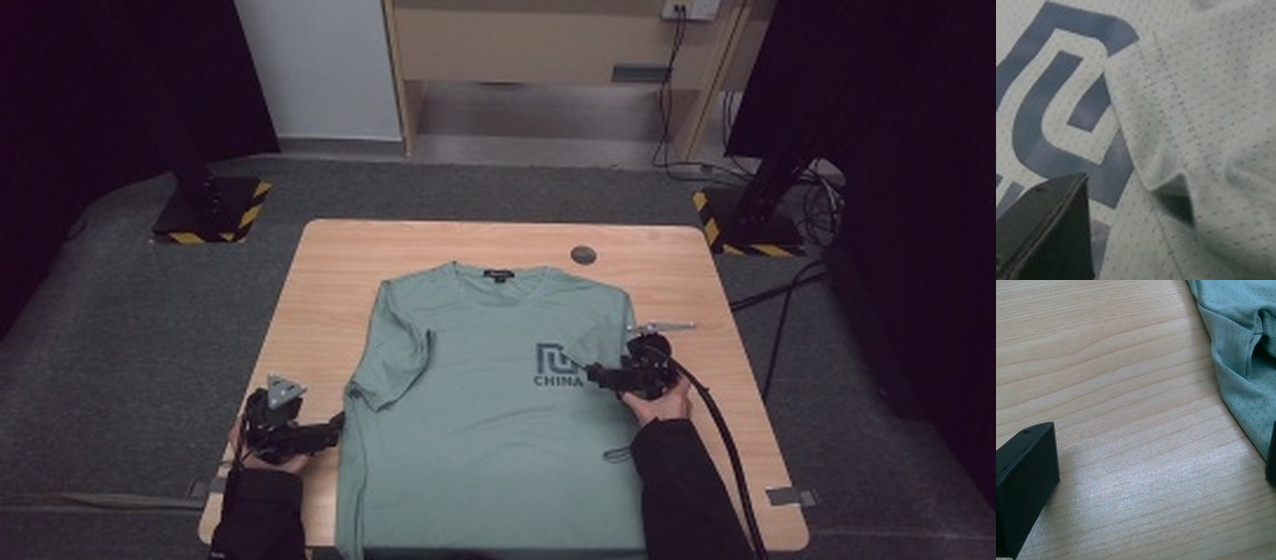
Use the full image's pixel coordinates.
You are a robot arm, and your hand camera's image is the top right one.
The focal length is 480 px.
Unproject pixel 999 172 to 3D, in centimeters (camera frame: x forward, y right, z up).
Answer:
(15.0, -4.0, -1.0)

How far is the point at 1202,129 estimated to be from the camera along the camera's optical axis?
5.07 inches

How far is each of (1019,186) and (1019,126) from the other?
0.79 inches

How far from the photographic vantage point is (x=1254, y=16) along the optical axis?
5.50 inches

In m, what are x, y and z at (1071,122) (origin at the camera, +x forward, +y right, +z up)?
(0.147, -0.018, 0.005)

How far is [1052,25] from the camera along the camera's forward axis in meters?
0.17

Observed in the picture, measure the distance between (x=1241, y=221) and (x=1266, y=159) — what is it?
0.054ft

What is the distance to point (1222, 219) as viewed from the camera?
93mm

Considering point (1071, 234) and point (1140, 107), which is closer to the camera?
point (1071, 234)

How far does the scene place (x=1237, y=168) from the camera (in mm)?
101

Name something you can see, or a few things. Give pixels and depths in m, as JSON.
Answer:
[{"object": "logo", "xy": [1045, 78], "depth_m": 0.160}]

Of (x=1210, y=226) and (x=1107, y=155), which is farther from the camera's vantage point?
(x=1107, y=155)

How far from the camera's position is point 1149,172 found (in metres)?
0.12

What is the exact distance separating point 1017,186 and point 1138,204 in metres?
0.05

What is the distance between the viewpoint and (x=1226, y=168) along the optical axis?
103 millimetres

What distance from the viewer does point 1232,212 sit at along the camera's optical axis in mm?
93

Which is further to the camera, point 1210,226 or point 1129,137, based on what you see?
point 1129,137

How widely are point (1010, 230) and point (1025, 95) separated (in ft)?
0.29
